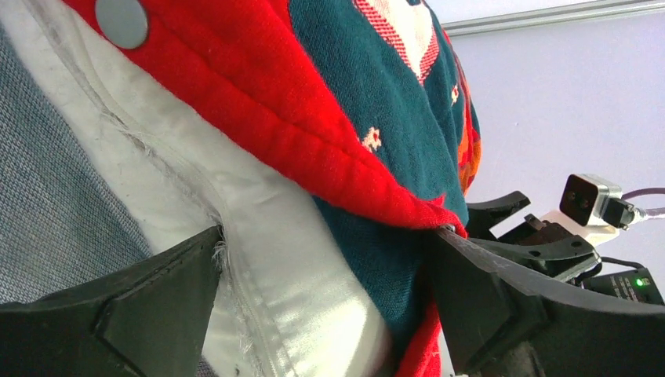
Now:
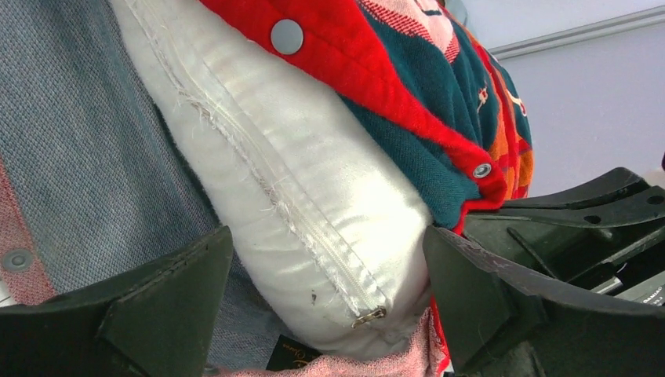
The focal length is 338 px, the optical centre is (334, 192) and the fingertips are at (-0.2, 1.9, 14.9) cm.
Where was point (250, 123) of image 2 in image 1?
[198, 163]
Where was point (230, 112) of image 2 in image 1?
[173, 147]
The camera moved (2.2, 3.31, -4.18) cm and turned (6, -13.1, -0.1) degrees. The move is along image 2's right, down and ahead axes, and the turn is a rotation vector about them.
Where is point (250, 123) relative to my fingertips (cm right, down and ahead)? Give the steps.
Match in image 1: (198, 163)
Lens distortion: small
Without the rotation = (198, 163) rotated by (-6, 13.1, 0.1) degrees = (282, 199)
Disparity in y = 199 - 123 = 76 px
Pixels from centre = 199 - 192 = 7 px
Depth = (focal length * move down - pixels from centre * move ahead) / disparity = (338 * 3.31 - 7 * (-4.18)) / 76 = (1118.78 - (-29.26)) / 76 = 1148.04 / 76 = 15.1 cm
Right of the camera = (x - centre x) * depth / focal length = (250 - 334) * 15.1 / 338 = -3.8 cm
Down from the camera = (y - centre y) * depth / focal length = (123 - 192) * 15.1 / 338 = -3.1 cm
Offset = (right, down, depth) - fingertips = (-3.8, -3.1, 15.1) - (-0.2, 1.9, 14.9) = (-3.6, -5.0, 0.2) cm
Between the fingers? no
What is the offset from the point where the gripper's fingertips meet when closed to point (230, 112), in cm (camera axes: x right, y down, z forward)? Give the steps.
Match in image 1: (173, 147)
Lens distortion: small
Without the rotation = (173, 147) rotated by (-6, 13.1, 0.1) degrees = (261, 185)
Disparity in y = 185 - 112 = 73 px
Pixels from centre = 185 - 192 = -7 px
Depth = (focal length * move down - pixels from centre * move ahead) / disparity = (338 * 3.31 - (-7) * (-4.18)) / 73 = (1118.78 - 29.26) / 73 = 1089.52 / 73 = 14.9 cm
Right of the camera = (x - centre x) * depth / focal length = (230 - 334) * 14.9 / 338 = -4.6 cm
Down from the camera = (y - centre y) * depth / focal length = (112 - 192) * 14.9 / 338 = -3.5 cm
Offset = (right, down, depth) - fingertips = (-4.6, -3.5, 14.9) - (-0.2, 1.9, 14.9) = (-4.4, -5.4, 0.0) cm
Between the fingers? no
